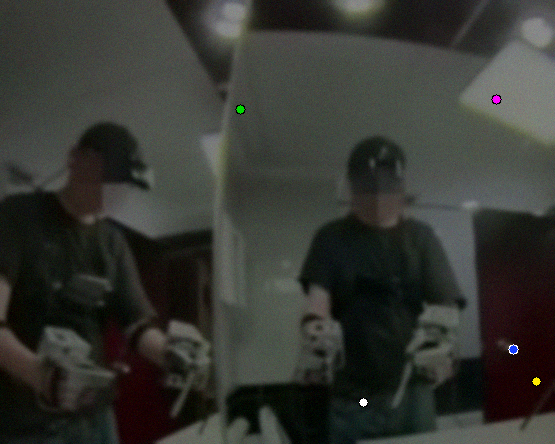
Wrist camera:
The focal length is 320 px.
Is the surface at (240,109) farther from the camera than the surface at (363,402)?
yes
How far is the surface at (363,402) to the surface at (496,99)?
3.5 feet
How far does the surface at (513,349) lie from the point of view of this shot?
4.7 feet
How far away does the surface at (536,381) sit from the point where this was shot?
4.4 feet
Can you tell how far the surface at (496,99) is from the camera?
2.9 feet
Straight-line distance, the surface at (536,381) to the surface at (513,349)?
0.9 feet
